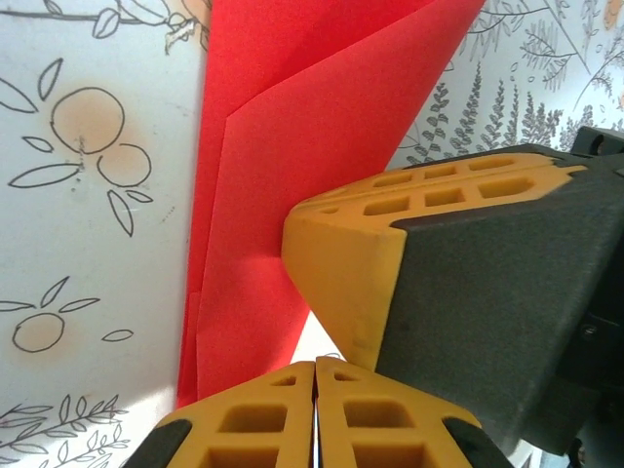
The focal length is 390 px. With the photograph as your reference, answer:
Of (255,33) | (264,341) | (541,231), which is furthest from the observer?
(264,341)

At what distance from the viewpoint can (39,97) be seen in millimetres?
66

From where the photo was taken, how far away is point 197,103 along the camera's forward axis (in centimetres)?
8.2

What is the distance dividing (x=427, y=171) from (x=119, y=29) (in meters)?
0.08

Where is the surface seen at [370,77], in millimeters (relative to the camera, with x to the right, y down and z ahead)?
(16, -40, 98)

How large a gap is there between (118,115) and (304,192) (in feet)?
0.15

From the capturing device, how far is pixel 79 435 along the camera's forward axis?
3.32 inches

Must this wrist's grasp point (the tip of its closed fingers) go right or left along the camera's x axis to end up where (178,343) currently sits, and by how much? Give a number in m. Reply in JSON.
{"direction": "left", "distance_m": 0.033}

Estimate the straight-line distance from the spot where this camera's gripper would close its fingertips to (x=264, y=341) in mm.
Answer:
20

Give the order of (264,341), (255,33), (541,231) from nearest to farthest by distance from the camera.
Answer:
(541,231) < (255,33) < (264,341)

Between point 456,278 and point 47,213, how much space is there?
7.6 cm

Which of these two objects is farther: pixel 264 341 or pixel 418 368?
pixel 264 341

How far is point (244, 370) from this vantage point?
10.6 centimetres

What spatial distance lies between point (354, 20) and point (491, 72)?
0.247 ft

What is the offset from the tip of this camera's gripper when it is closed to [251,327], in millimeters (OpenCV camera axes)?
(-17, -10, 9)

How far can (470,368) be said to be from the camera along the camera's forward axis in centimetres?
7.4

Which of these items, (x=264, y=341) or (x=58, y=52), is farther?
(x=264, y=341)

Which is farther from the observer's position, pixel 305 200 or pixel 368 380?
pixel 305 200

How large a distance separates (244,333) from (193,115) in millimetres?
56

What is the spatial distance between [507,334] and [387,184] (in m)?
0.05

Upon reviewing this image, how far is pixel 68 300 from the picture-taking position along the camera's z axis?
0.08 m

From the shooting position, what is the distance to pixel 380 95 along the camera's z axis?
3.97 inches

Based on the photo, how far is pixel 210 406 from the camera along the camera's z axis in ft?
0.22

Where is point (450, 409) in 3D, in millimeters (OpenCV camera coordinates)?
(24, 30, 65)

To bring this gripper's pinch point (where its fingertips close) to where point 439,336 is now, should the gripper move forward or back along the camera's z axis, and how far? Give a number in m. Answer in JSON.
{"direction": "back", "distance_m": 0.020}

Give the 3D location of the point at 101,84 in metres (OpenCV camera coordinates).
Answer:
(-0.038, -0.028, 0.071)

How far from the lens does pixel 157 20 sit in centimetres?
7.3
